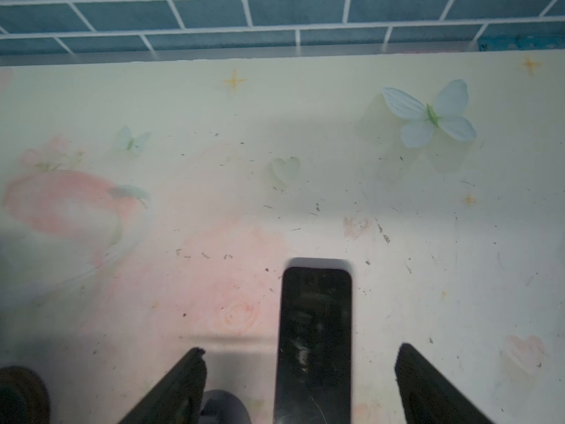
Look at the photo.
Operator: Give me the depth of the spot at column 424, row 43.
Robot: It's about 33 cm away.
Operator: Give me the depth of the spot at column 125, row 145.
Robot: It's about 31 cm away.
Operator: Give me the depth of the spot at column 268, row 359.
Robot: It's about 23 cm away.
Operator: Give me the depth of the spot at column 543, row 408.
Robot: It's about 20 cm away.
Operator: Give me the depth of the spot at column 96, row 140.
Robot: It's about 32 cm away.
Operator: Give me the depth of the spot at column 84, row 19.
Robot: It's about 34 cm away.
